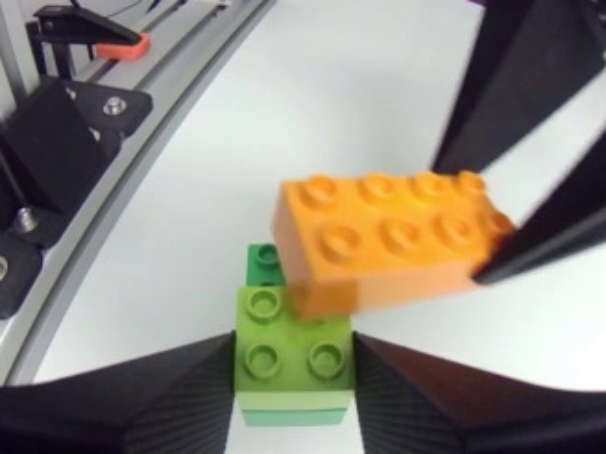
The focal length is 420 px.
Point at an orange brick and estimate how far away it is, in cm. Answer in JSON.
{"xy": [385, 238], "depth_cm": 10.1}
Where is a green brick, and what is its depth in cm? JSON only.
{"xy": [294, 357], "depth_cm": 11.1}
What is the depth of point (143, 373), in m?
0.07
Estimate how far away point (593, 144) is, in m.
0.07
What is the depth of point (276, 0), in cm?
42.7
